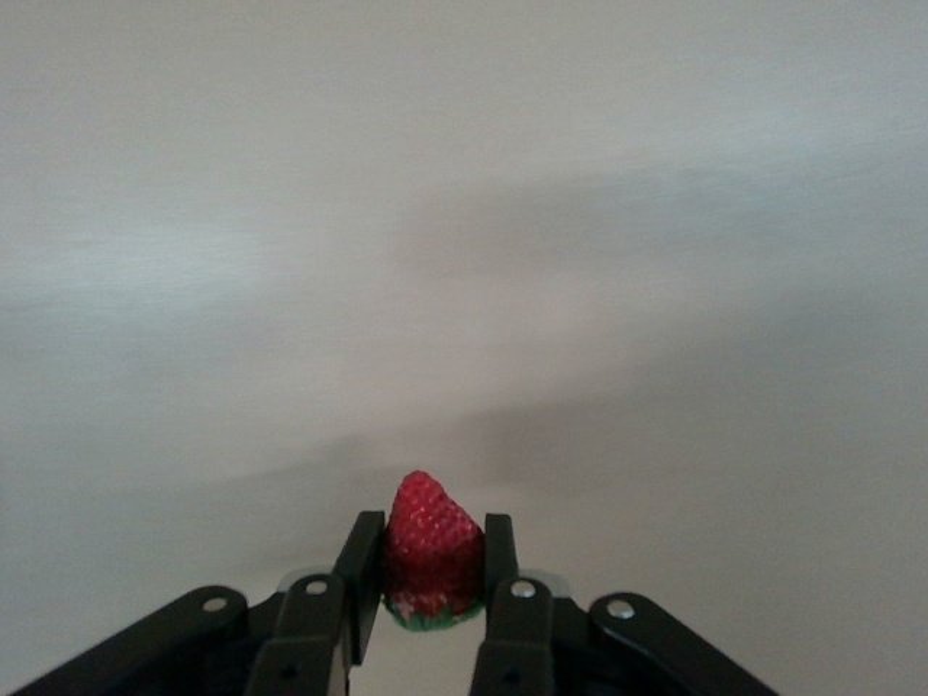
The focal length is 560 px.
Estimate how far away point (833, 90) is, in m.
0.197
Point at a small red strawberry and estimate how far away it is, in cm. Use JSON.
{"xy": [432, 547], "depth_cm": 14.1}
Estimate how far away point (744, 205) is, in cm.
20.3
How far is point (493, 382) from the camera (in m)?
0.211
